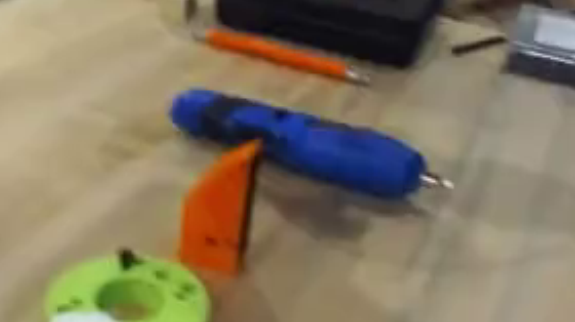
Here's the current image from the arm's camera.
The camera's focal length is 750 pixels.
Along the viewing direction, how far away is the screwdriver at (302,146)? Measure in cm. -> 56.1 cm, roughly.
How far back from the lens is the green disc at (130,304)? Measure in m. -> 0.415 m.
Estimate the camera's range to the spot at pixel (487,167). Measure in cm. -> Looks like 64.0 cm.
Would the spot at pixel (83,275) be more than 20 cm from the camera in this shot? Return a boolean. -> true
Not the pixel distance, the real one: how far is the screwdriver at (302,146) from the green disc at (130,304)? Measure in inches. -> About 7.8 in.
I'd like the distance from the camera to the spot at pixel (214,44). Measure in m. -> 0.796 m, roughly.
